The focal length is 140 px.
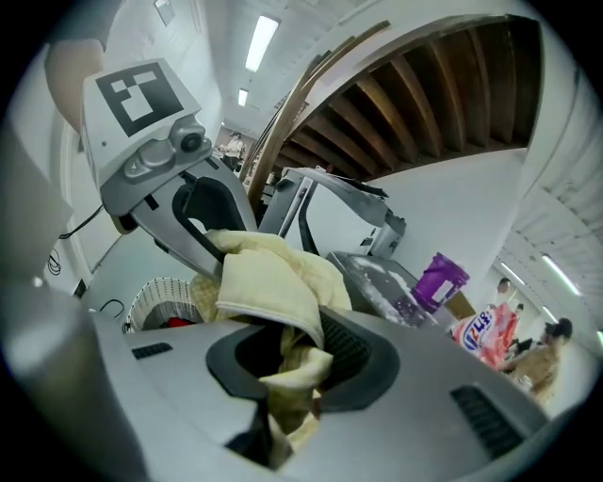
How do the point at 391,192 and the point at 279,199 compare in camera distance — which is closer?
the point at 279,199

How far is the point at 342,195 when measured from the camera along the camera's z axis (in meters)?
0.592

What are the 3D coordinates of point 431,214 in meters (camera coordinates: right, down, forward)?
(1.258, -0.245, 1.145)

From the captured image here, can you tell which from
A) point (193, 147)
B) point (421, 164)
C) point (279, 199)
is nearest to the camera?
point (193, 147)

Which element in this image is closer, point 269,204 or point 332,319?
point 332,319

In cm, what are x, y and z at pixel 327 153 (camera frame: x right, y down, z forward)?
(24.8, -99.3, 150.7)

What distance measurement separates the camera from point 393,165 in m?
1.423

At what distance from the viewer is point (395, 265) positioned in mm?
617

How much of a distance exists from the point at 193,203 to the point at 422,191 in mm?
1809

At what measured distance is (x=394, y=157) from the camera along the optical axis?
136.2 centimetres

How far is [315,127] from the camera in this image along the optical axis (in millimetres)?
1091

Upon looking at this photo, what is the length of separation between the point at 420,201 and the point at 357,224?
3.950 feet

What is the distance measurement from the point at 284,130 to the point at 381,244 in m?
1.438

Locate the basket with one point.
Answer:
(160,300)

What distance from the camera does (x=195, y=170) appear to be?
96mm

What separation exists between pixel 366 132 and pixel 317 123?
468 millimetres

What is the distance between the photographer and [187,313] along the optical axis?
0.554 metres

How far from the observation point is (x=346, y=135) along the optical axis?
48.41 inches
